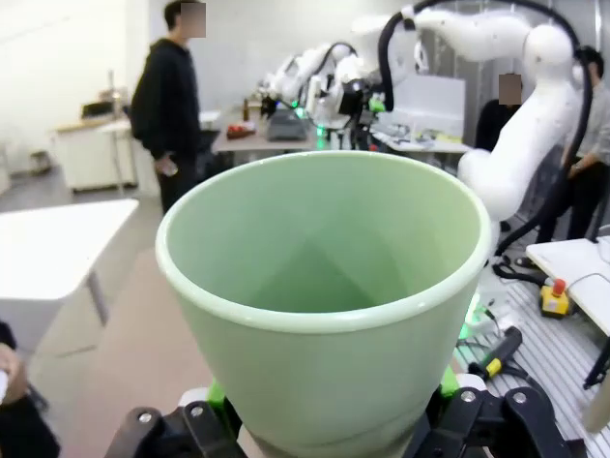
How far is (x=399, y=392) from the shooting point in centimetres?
7.3

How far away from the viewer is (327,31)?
4.411 metres

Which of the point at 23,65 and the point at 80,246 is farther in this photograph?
the point at 23,65

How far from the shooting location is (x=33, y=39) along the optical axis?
3.222 metres

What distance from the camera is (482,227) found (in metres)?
0.075

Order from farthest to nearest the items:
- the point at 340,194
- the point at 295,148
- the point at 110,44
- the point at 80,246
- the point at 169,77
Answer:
the point at 110,44 → the point at 295,148 → the point at 169,77 → the point at 80,246 → the point at 340,194

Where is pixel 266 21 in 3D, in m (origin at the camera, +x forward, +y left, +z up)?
(4.264, 0.530, 2.850)

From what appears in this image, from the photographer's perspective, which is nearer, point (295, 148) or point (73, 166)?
point (295, 148)

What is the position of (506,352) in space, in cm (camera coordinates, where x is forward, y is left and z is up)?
(63.8, -43.1, -26.3)

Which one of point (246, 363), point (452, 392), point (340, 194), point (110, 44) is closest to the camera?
point (246, 363)

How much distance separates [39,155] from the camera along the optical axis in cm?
398.4

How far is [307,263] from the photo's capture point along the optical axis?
13.8 centimetres

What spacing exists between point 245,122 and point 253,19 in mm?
2897

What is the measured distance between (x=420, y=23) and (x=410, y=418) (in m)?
0.787

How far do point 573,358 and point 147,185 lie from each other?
383.0cm

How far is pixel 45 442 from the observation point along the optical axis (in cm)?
41.4

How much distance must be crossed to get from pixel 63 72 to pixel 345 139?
13.364 ft

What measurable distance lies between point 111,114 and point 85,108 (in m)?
0.398

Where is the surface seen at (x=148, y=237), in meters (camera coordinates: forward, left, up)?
(2.701, 1.284, -0.068)

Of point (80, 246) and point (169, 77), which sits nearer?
point (80, 246)

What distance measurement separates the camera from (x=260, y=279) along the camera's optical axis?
13.0 cm

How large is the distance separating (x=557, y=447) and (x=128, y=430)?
118 millimetres

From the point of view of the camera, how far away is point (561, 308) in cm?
75.6
